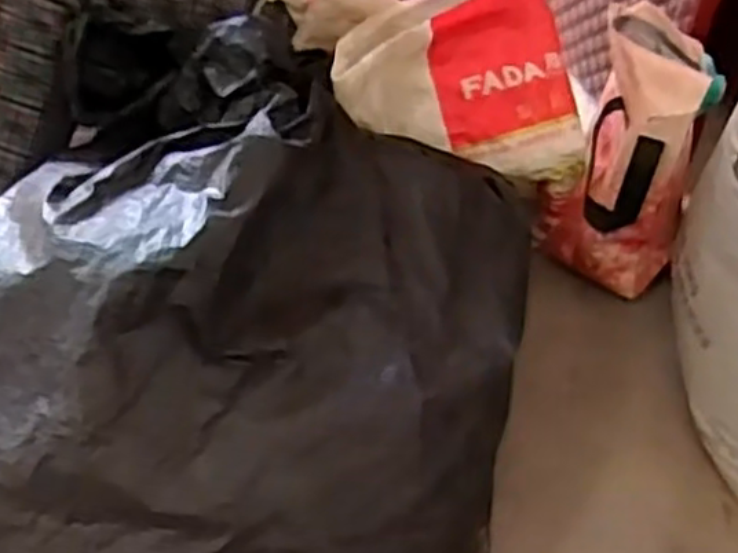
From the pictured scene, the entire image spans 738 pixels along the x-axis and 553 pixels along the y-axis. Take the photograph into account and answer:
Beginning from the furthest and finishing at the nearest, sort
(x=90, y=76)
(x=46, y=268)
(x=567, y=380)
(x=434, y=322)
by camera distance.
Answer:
(x=567, y=380)
(x=90, y=76)
(x=434, y=322)
(x=46, y=268)

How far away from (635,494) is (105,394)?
0.531m

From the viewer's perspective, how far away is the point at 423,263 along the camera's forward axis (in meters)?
0.768

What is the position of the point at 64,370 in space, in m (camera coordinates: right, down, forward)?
(-0.198, 0.061, 0.605)

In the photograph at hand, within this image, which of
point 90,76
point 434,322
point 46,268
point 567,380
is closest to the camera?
point 46,268

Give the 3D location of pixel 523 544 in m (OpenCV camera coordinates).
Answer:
(0.142, 0.246, 0.860)

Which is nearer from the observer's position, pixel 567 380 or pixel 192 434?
pixel 192 434

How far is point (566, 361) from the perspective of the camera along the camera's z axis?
1.035m

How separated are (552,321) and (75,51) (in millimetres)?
589

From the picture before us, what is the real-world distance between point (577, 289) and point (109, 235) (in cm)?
63.3

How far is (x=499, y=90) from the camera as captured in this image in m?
0.931

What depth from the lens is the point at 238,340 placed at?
0.660 meters

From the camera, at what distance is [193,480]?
610 millimetres

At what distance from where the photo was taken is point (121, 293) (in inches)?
23.95

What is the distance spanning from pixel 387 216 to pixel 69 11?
32.2 centimetres

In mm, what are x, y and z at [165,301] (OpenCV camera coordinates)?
(-136, 17, 622)

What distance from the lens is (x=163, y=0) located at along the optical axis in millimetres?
858

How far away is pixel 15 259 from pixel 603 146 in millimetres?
653

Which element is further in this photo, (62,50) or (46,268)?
(62,50)

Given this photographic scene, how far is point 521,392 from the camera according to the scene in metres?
1.010

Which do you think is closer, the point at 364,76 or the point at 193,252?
the point at 193,252

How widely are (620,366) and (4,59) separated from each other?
2.258 ft

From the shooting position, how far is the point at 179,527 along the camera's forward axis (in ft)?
1.986
